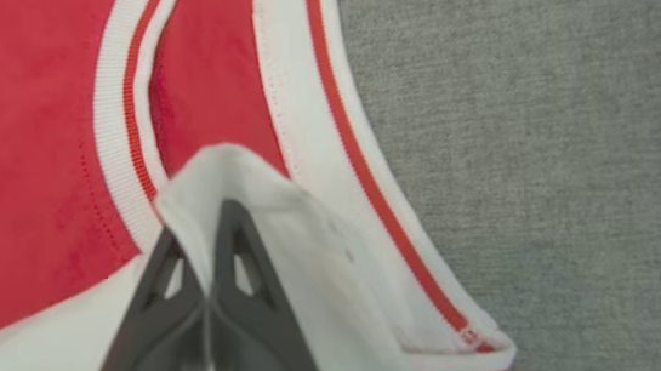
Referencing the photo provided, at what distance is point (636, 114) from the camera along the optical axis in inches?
6.19

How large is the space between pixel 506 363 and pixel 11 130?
0.142 metres

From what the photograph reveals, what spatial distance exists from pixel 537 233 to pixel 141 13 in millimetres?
115

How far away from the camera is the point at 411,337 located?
0.151 meters

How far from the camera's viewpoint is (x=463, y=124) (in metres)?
0.159

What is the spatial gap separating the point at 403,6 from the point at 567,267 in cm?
7.4

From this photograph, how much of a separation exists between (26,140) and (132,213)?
0.039m

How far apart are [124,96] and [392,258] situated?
0.081 meters

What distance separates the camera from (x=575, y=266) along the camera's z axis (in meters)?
0.157

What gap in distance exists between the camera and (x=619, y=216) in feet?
0.515

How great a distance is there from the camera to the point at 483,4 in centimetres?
16.0

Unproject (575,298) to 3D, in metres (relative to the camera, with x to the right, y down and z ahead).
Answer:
(0.056, 0.026, 0.157)

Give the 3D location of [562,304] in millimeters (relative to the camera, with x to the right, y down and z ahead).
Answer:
(53, 28, 157)

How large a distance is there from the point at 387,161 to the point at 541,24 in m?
0.049

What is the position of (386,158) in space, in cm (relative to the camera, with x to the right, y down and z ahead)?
(1.3, -0.7, 15.9)

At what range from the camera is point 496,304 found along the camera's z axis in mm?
158

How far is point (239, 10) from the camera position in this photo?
6.29 inches

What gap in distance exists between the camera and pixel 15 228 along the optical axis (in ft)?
0.509
